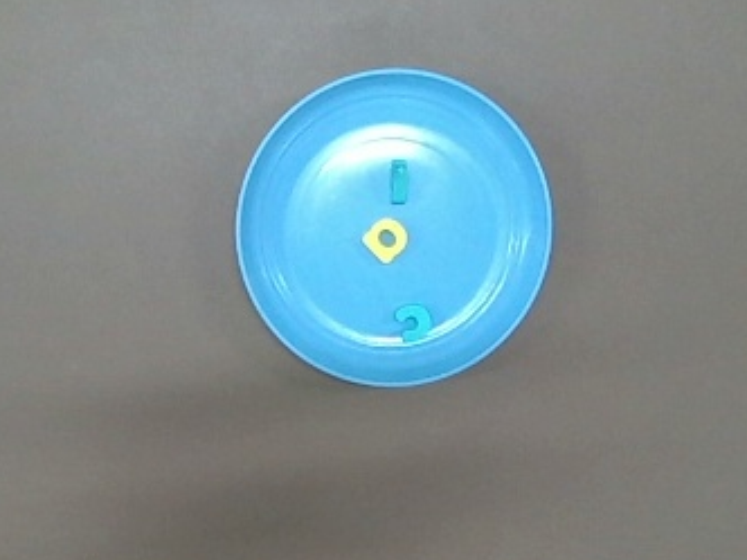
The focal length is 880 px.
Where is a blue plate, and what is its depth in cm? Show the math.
Location: (397, 214)
Endpoints: (237, 228), (552, 228)
Apparent size = 552 − 237 = 315 px
Physical size ≈ 19.7 cm
Depth = focal length × physical size / apparent size = 880 × 19.7 / 315 = 55.0 cm
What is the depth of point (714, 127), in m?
0.561
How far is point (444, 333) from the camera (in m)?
0.566
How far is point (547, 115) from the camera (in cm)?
55.6
